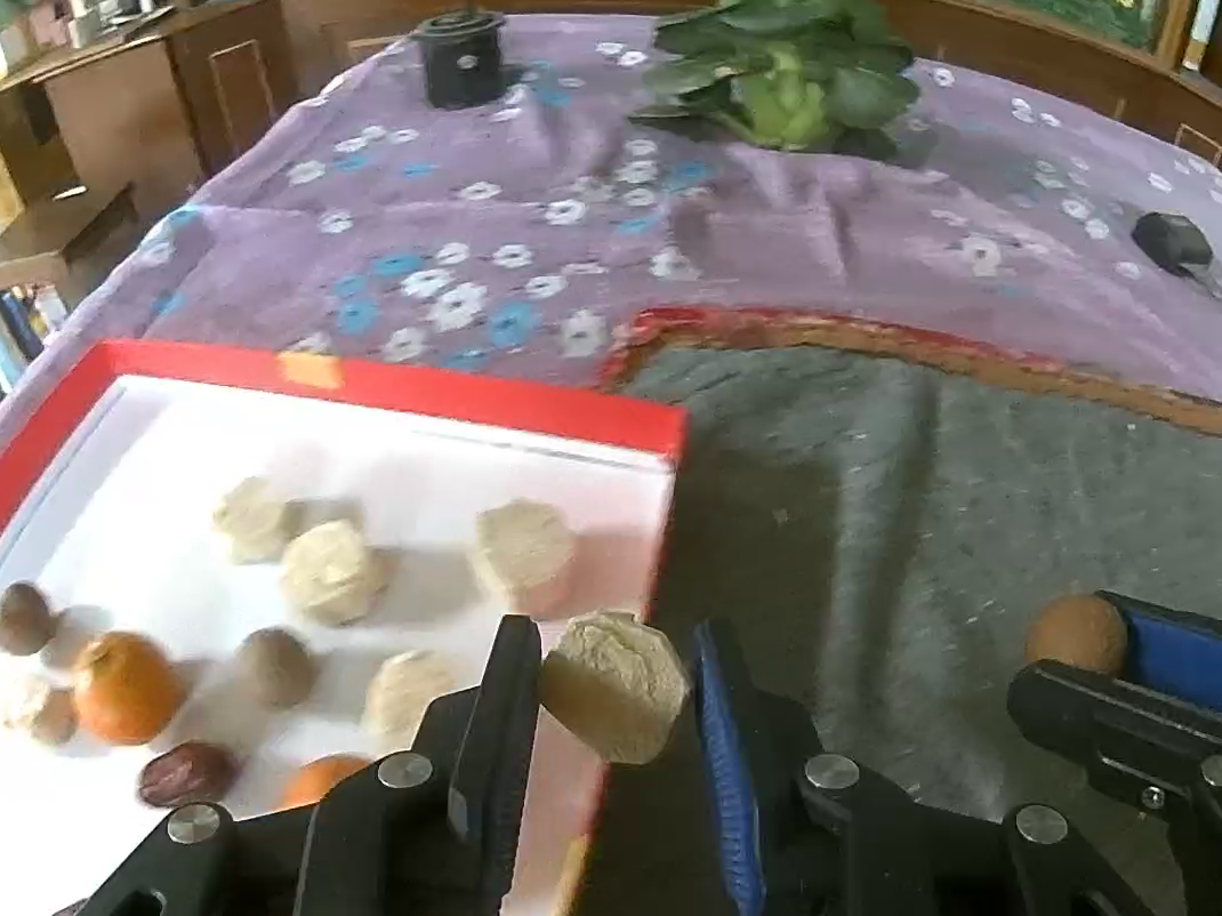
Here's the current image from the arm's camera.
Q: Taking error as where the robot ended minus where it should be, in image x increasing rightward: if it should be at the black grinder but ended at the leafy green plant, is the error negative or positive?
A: Positive
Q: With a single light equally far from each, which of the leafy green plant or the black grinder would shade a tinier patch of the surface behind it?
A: The black grinder
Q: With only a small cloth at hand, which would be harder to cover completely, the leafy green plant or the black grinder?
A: The leafy green plant
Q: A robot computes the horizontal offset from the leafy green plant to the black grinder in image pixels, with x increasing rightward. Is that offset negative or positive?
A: Negative
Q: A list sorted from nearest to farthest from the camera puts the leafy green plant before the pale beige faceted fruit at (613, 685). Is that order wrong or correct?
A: Wrong
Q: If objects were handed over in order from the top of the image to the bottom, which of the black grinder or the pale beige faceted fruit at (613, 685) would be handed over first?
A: The black grinder
